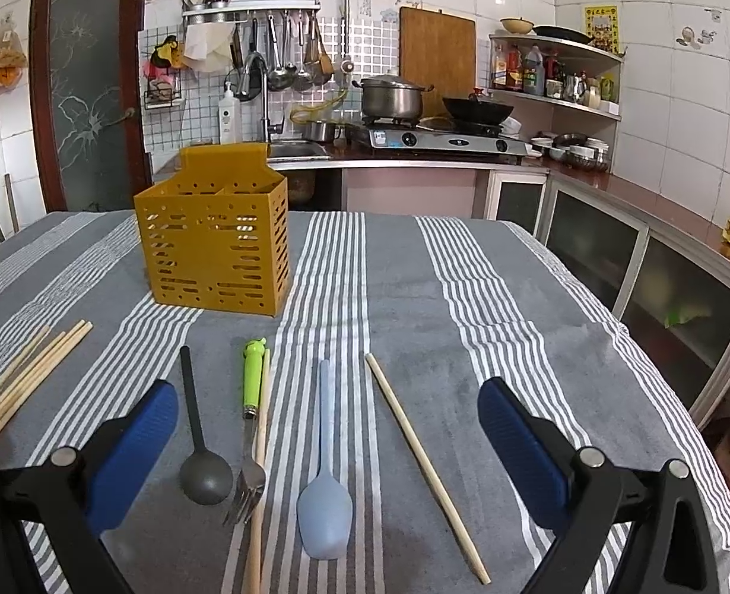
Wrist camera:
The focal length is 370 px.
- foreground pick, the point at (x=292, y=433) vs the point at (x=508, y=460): the point at (x=508, y=460)
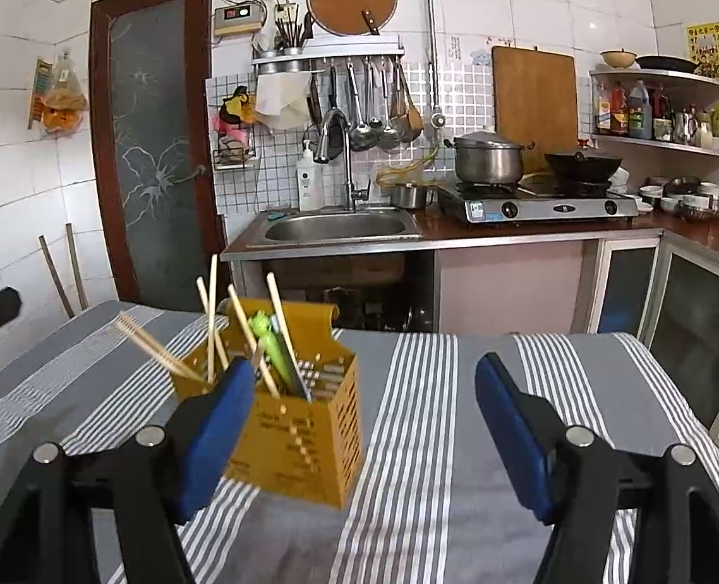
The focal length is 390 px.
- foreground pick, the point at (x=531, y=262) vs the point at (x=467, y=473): the point at (x=467, y=473)
